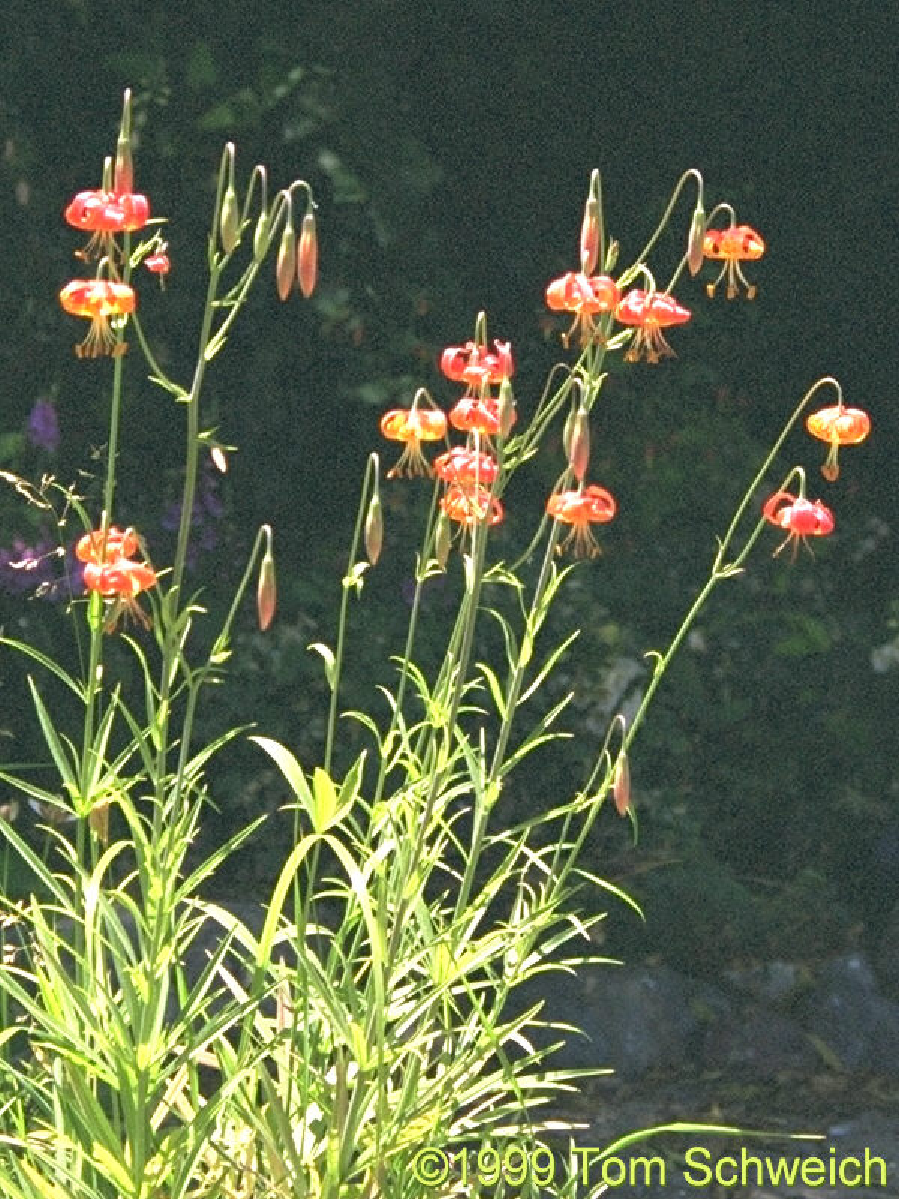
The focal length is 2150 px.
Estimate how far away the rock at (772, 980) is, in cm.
480.9
